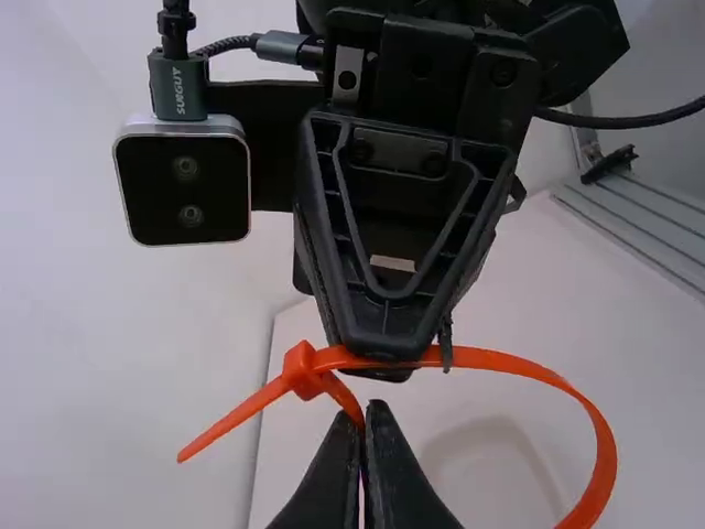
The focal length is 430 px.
<question>Can you tell how far the plug near (176, 88) is from the camera?
(A) 21.3 centimetres
(B) 13.8 centimetres</question>
<answer>B</answer>
<question>Can you tell how far point (582, 438) is from the camera?
(A) 27.4 centimetres
(B) 47.9 centimetres
(C) 15.7 centimetres</question>
<answer>B</answer>
<question>Can you tell how far point (617, 252) is from the camera?
(A) 42.5 centimetres
(B) 112.4 centimetres
(C) 26.1 centimetres
(D) 69.1 centimetres</question>
<answer>D</answer>
<question>Can you tell how far point (201, 501) is from the camera?
(A) 29.1 centimetres
(B) 7.9 centimetres
(C) 15.2 centimetres
(D) 55.9 centimetres</question>
<answer>D</answer>
<question>Can you tell how far point (193, 227) is from the camera?
(A) 120.1 centimetres
(B) 30.7 centimetres
(C) 15.5 centimetres
(D) 60.7 centimetres</question>
<answer>C</answer>
<question>Can you tell how far point (552, 343) is from the camera?
(A) 10.2 centimetres
(B) 18.5 centimetres
(C) 60.5 centimetres
(D) 33.4 centimetres</question>
<answer>C</answer>
